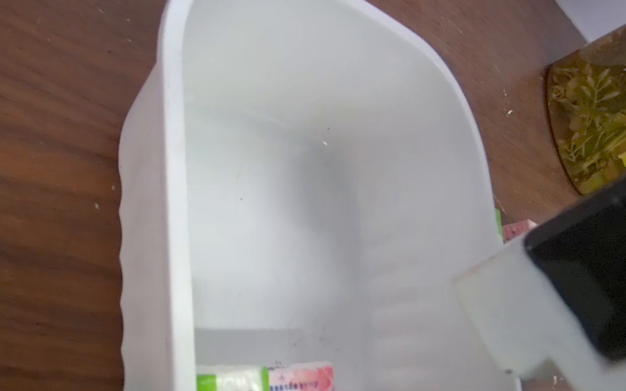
Along the camera's viewing axis, the point at (403, 170) is 9.7 in out.
From the point at (571, 340) to the point at (42, 272) it is 5.7 in.
Along the camera's viewing axis, the point at (571, 340) is 3.9 in out.
The distance from the camera to the point at (42, 272) is 5.0 in.
Going straight from the point at (347, 122) to the point at (377, 106) covers 0.6 in.
